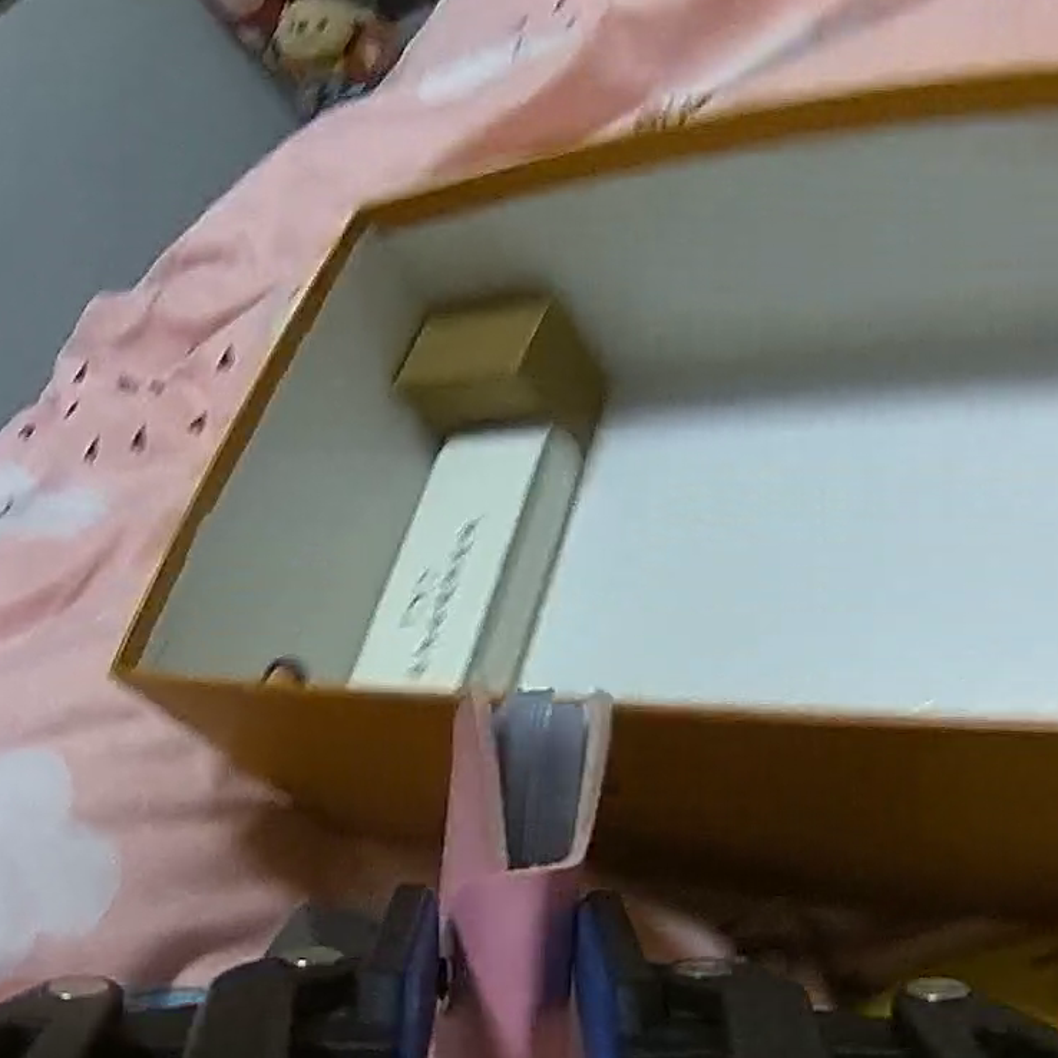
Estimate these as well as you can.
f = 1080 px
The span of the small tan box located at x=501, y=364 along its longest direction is 80 millimeters.
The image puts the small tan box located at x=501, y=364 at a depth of 395 millimeters.
